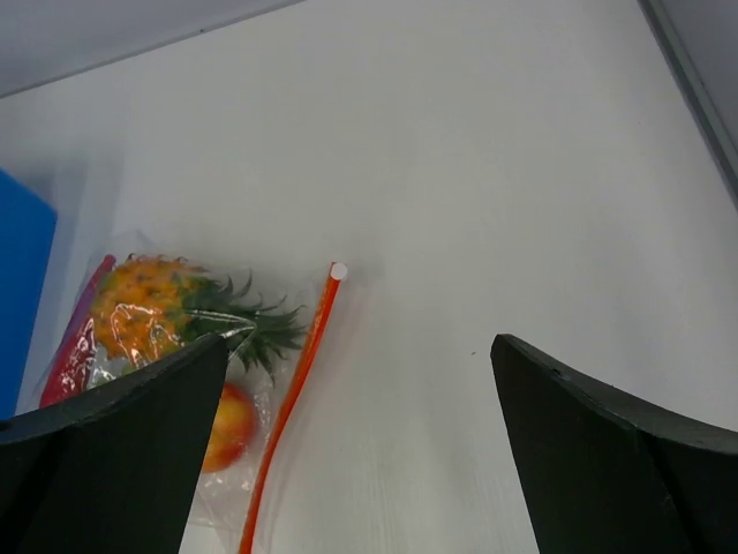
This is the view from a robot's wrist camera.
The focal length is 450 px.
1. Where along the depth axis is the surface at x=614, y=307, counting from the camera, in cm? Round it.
It's 38 cm away.
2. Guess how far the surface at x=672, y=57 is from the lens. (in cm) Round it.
Maybe 45 cm.
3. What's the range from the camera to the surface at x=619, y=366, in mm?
364 mm or so.
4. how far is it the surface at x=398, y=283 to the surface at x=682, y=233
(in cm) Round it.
Straight line: 25 cm.
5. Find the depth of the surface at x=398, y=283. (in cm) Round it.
43 cm, roughly.
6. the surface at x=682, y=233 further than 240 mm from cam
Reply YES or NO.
YES.
